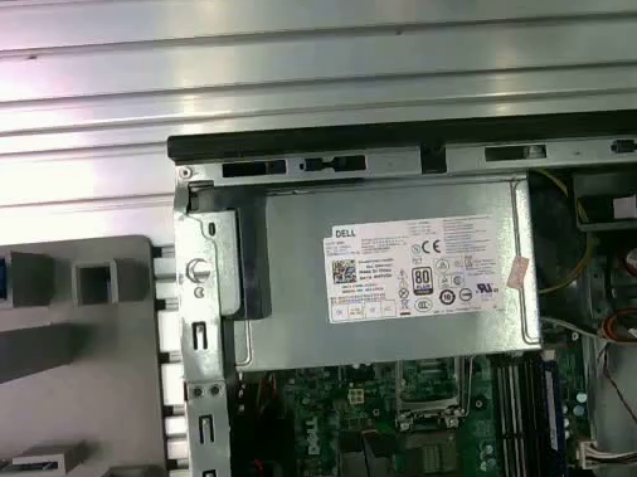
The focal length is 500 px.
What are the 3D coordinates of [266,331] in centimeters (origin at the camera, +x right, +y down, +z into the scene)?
(-2.3, 4.1, 21.7)

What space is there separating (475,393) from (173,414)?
0.222m

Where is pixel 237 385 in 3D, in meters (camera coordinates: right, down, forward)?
(-0.035, 0.064, 0.216)

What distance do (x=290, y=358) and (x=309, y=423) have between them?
0.155 meters

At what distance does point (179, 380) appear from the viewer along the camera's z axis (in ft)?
1.211

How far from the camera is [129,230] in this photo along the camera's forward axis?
15.03 inches

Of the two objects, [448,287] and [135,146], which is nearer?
[448,287]

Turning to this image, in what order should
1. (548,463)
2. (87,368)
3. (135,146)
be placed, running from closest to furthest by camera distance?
1. (548,463)
2. (87,368)
3. (135,146)

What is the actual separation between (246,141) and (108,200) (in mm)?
218

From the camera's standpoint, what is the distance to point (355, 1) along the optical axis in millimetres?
399

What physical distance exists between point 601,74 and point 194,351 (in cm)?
37.7

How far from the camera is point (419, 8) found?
1.306ft

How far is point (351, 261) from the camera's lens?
219 millimetres

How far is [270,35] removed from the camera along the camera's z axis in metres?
0.396

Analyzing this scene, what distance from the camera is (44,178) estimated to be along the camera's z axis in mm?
386

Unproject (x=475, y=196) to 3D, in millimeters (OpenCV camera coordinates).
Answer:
(70, -18, 221)

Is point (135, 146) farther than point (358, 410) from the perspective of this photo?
Yes

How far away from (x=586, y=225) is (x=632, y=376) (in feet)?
0.441

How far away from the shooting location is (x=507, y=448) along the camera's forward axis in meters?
0.343

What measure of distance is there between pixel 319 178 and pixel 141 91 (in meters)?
0.241

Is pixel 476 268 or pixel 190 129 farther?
pixel 190 129

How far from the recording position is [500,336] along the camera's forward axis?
0.216 m

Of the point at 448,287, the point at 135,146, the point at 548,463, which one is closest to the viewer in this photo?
the point at 448,287
